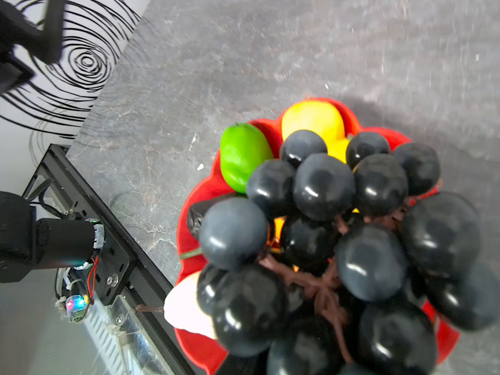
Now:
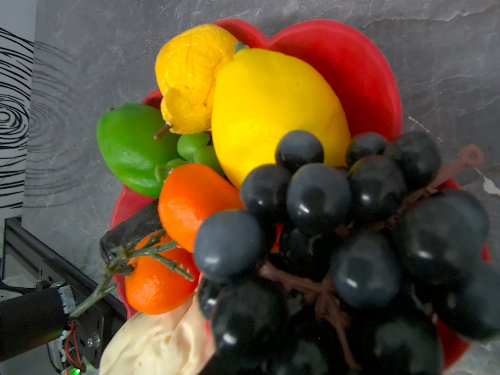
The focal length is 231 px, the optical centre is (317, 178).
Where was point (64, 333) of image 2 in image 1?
[85, 264]
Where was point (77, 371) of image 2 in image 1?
[81, 302]
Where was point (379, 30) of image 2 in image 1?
[429, 141]
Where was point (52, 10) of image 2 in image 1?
[169, 1]
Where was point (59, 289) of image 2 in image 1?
[95, 225]
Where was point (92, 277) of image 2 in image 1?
[124, 225]
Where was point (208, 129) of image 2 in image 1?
hidden
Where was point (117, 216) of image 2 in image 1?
[196, 192]
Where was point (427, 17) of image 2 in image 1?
[462, 148]
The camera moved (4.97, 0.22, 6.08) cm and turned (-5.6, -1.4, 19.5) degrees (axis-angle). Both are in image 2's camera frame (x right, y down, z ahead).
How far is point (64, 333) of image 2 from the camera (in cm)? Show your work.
Same point in image 1: (85, 264)
Lens distortion: small, but non-square pixels can throw off triangulation
Depth ≈ 29.8 cm
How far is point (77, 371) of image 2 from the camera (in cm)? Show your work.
Same point in image 1: (81, 302)
Lens distortion: small, but non-square pixels can throw off triangulation
Depth ≈ 28.9 cm
